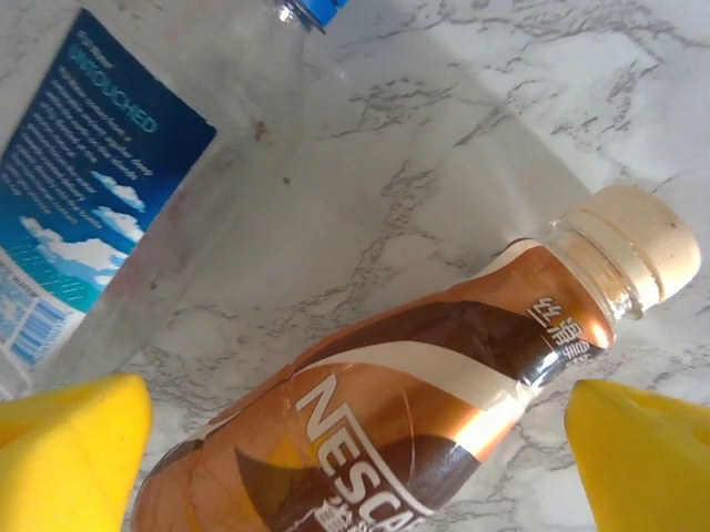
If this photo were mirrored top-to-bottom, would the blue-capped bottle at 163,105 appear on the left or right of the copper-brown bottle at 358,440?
left
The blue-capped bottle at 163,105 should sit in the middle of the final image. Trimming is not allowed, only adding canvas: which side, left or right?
left
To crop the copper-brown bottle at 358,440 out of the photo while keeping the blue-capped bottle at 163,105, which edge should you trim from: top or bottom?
bottom
